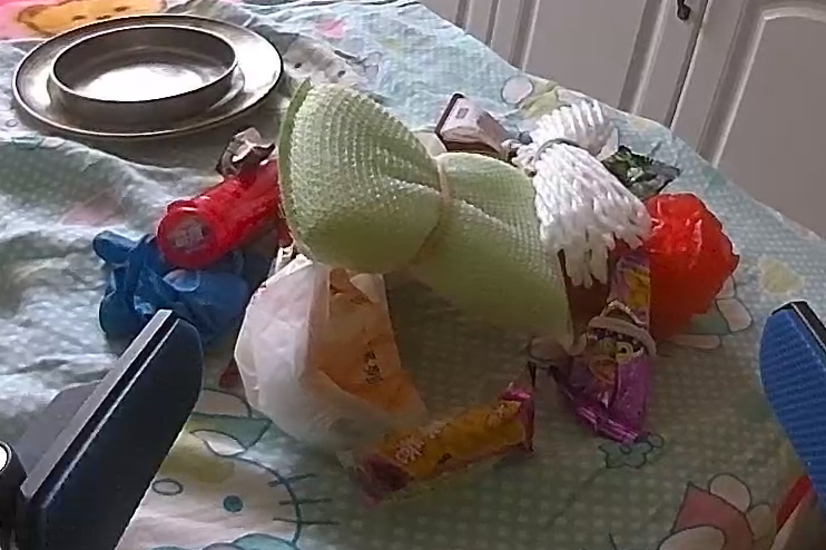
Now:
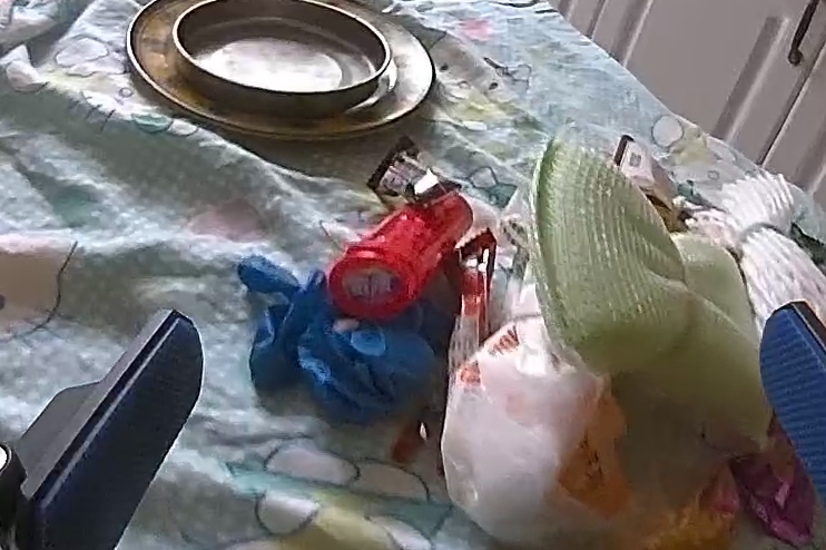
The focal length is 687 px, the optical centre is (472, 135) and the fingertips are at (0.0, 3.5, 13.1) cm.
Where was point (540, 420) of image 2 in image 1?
[294, 313]
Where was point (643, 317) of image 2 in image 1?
[380, 215]
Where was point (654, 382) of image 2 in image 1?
[433, 287]
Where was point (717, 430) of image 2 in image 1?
[538, 343]
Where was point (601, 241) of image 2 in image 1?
[333, 154]
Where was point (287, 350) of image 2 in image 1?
[128, 301]
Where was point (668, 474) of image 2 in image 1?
[492, 387]
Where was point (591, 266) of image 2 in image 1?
[320, 174]
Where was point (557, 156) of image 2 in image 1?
[307, 94]
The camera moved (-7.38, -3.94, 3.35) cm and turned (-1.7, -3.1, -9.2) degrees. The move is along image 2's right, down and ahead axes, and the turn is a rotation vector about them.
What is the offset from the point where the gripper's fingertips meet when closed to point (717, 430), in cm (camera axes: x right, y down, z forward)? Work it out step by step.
Match in image 1: (538, 343)
Lens distortion: too large to triangulate
Depth by eye: about 23.3 cm
Right of the camera: about 9.4 cm
Down from the camera: about 11.3 cm
From the fingertips = (right, down, depth) - fingertips = (9.4, 11.3, 23.3) - (0.0, 3.5, 13.1) = (9.4, 7.8, 10.2) cm
Is that point where the fingertips would close? no
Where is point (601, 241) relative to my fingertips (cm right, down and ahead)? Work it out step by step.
Match in image 1: (333, 154)
Lens distortion: small
Without the rotation = (333, 154) rotated by (1.7, 3.1, 9.2) degrees = (372, 114)
Parallax in x = 372 - 601 = -229 px
Pixels from centre = 372 - 472 = -100 px
Depth = (focal length * move right - pixels from centre * move ahead) / parallax = (687 * (-7.38) - (-100) * 3.35) / (-229) = (-5070.06 - (-335)) / (-229) = -4735.06 / (-229) = 20.7 cm
Right of the camera: about 4.0 cm
Down from the camera: about 3.3 cm
From the fingertips = (right, down, depth) - fingertips = (4.0, 3.3, 20.7) - (0.0, 3.5, 13.1) = (4.0, -0.2, 7.6) cm
Is that point where the fingertips would close? no
